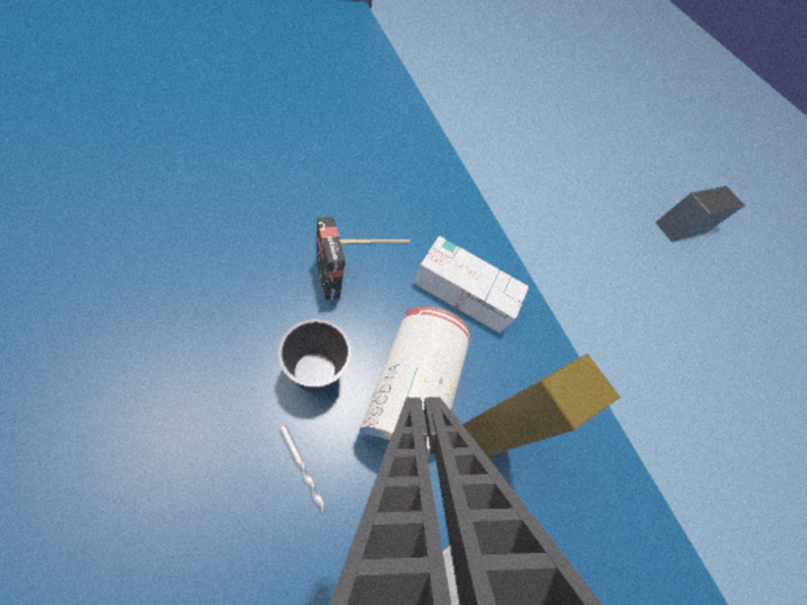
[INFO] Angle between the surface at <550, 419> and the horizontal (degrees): 90
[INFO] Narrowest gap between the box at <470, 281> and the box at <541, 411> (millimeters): 86
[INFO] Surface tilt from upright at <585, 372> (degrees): 90
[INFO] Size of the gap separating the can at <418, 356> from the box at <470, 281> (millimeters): 45
